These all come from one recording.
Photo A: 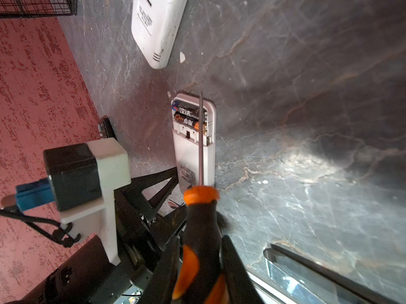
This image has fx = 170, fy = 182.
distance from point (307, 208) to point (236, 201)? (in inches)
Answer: 2.7 in
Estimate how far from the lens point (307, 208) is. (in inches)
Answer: 4.9 in
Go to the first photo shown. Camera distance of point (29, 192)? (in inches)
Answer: 3.9 in
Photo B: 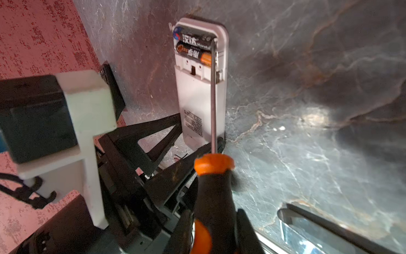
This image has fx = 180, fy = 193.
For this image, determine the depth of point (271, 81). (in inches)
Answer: 4.4 in
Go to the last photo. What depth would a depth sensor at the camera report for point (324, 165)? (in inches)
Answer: 4.2 in
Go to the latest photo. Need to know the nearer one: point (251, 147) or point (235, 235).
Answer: point (235, 235)
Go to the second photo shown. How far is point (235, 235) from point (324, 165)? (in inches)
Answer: 2.7 in
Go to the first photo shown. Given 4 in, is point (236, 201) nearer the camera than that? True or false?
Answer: false
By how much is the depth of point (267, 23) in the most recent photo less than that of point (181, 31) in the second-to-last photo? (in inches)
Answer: 1.9 in
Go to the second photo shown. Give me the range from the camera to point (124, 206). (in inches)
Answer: 5.4 in
